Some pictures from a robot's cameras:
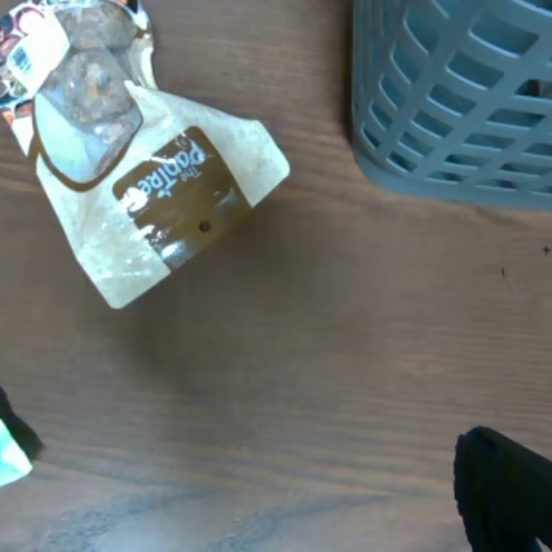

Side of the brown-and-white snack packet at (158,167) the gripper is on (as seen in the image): right
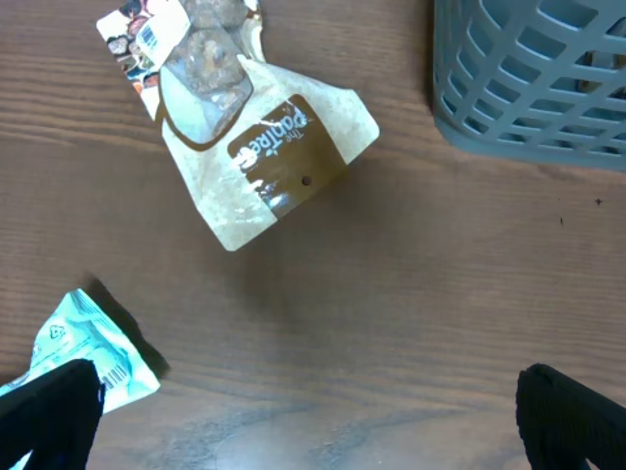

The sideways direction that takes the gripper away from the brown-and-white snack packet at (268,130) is right.
